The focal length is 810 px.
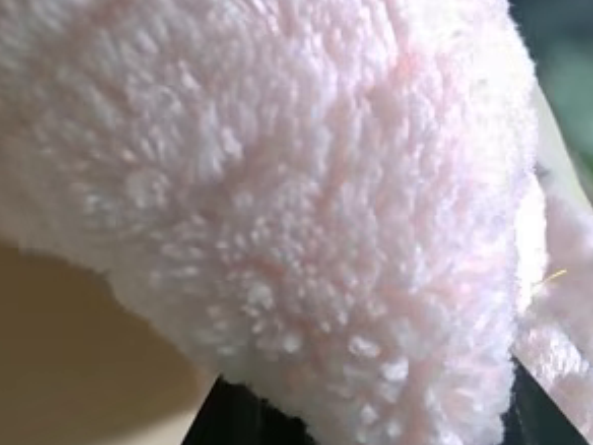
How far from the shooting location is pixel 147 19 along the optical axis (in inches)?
2.39

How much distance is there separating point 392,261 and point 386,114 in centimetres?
1.1

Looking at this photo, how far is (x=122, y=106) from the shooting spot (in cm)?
6.0

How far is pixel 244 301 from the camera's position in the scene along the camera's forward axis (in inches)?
2.36

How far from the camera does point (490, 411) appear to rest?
0.207ft

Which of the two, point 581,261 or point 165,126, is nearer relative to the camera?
point 165,126

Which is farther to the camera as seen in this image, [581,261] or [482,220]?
[581,261]

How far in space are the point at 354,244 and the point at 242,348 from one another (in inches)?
0.46

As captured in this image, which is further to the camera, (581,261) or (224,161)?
(581,261)

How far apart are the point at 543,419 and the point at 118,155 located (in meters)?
0.041

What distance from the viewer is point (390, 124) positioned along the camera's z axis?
0.062 meters

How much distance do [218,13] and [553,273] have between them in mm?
85

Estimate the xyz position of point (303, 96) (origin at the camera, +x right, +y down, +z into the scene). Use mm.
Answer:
(0, -9, 61)

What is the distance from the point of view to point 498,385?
0.064 m

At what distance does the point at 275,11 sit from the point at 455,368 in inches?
1.21

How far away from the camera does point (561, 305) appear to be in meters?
0.123

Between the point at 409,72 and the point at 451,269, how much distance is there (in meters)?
0.016

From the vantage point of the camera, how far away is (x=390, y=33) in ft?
0.210

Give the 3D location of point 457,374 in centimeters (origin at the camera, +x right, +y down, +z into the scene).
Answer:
(1.2, 1.2, 6.1)

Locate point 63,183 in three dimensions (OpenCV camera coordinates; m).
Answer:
(-0.018, -0.003, 0.062)

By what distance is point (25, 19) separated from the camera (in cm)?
6.1
